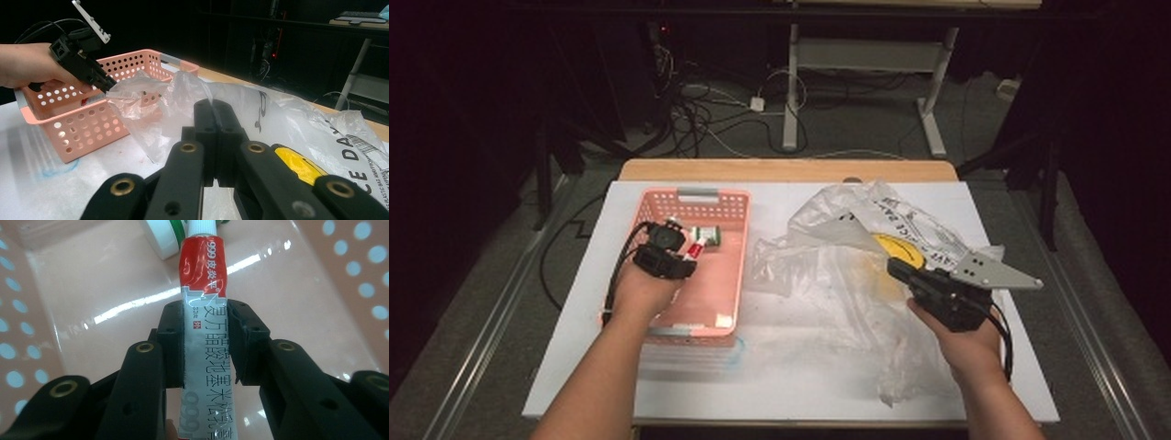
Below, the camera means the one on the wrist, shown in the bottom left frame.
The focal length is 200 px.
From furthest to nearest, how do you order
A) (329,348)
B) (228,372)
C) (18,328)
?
(329,348) → (18,328) → (228,372)

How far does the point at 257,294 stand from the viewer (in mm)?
139

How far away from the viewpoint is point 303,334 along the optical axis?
0.135m

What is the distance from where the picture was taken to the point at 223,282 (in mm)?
95

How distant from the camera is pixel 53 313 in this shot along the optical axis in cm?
14.0

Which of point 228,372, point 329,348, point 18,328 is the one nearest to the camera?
point 228,372

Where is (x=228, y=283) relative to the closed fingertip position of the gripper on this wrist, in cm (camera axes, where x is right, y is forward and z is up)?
(1.9, 3.3, 2.8)

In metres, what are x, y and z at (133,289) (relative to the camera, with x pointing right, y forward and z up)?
(-0.044, 0.141, 0.029)

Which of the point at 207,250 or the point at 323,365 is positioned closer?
the point at 207,250

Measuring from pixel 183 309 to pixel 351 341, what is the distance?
0.118 meters

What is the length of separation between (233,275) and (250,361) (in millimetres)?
79

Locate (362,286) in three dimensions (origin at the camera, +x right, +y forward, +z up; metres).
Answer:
(0.101, 0.119, 0.026)

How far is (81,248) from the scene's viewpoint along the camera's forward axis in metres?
0.147

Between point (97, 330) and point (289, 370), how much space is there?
12.3 cm

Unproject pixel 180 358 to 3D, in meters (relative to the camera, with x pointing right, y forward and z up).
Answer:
(-0.006, 0.083, -0.012)

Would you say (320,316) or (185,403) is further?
(320,316)

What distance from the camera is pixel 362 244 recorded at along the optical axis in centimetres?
11.0

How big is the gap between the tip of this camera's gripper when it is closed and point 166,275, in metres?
0.055

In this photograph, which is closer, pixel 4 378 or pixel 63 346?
pixel 4 378

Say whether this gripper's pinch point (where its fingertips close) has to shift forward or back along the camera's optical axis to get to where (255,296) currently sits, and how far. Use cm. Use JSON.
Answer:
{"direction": "forward", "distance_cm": 3.1}

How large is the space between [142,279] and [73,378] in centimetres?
9.5

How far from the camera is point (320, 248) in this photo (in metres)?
0.135

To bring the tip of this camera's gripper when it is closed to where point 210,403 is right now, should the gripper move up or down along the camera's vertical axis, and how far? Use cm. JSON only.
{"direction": "down", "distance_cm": 3.8}

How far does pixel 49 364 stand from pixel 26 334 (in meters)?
0.021

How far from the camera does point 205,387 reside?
0.091 meters

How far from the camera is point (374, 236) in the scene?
10.3cm

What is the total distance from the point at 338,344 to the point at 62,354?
187 mm
